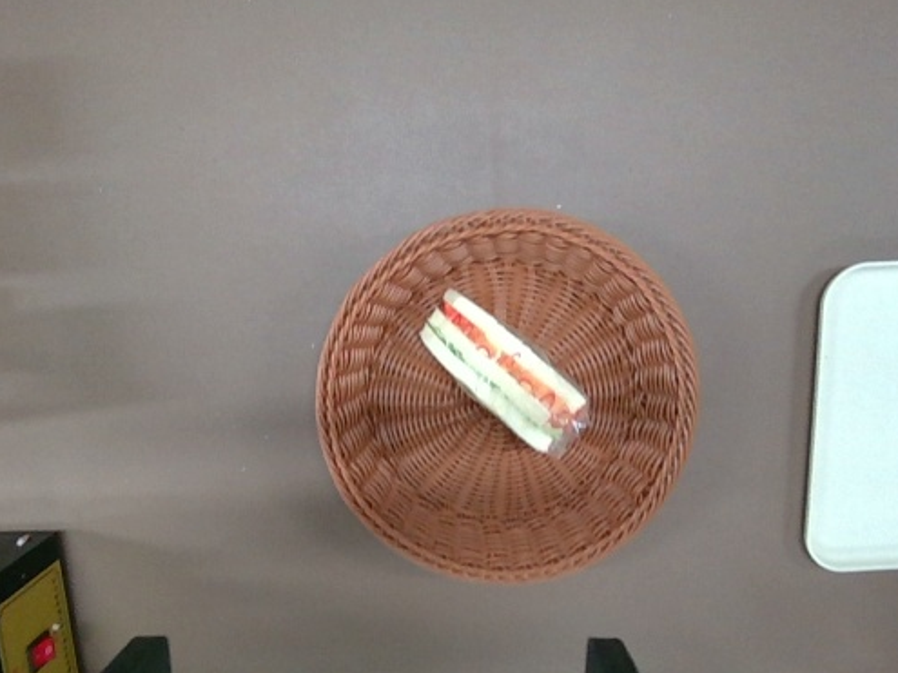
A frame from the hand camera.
The sandwich at pixel column 501, row 374 vs the round reddish-brown basket at pixel column 396, row 468: smaller in real life is the sandwich.
camera-frame move from the sandwich at pixel column 501, row 374 to the round reddish-brown basket at pixel column 396, row 468: 8.0 cm to the left, 7.3 cm down and 10.1 cm forward
